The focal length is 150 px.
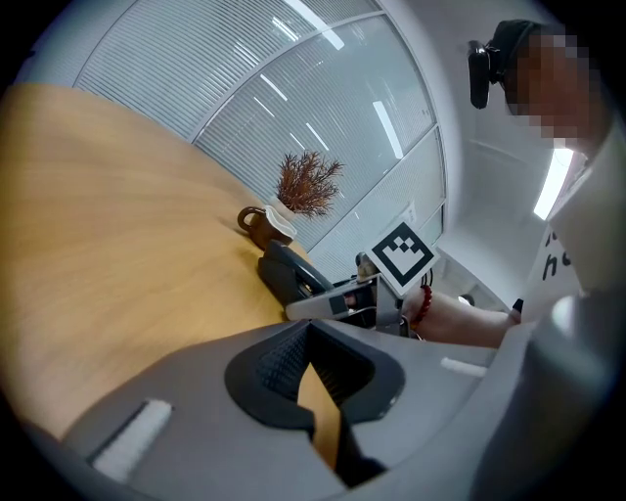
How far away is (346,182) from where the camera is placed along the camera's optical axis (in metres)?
0.957

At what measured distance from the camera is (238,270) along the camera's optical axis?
0.187 meters

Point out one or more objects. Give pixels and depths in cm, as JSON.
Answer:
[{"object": "handset", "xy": [303, 265], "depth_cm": 20.6}]

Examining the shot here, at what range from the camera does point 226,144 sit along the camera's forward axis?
596 mm

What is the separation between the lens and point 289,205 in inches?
16.74

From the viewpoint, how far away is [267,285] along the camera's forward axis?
8.34 inches

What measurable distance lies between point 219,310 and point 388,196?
1382 mm

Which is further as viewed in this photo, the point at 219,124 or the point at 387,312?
the point at 219,124

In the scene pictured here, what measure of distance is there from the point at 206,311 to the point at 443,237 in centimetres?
318.8

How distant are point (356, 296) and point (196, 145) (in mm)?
909

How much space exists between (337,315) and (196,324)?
0.137 metres

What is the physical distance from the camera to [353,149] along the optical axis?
2.729 feet

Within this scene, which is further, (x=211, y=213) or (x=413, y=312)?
(x=211, y=213)

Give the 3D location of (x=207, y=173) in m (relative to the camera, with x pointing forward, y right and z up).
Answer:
(0.356, -0.295, 0.214)

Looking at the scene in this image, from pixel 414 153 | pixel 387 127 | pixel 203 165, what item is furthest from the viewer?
pixel 414 153

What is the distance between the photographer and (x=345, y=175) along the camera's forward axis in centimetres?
92.5

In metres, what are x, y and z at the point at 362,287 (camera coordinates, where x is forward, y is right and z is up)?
(0.154, 0.058, -0.044)

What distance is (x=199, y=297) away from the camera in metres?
0.114
